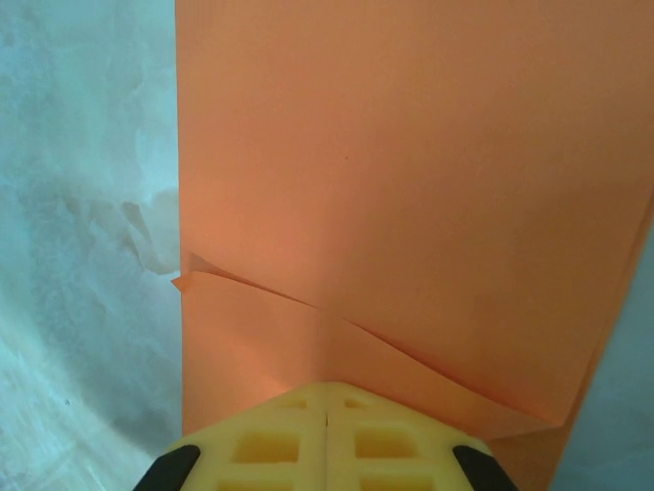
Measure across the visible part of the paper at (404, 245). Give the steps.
True size ≈ 9.9 cm
Edges: (181, 245), (642, 245)
Apparent size = 642 - 181 = 461 px
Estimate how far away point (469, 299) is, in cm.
7.0
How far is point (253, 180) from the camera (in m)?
0.091
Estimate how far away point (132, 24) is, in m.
0.101
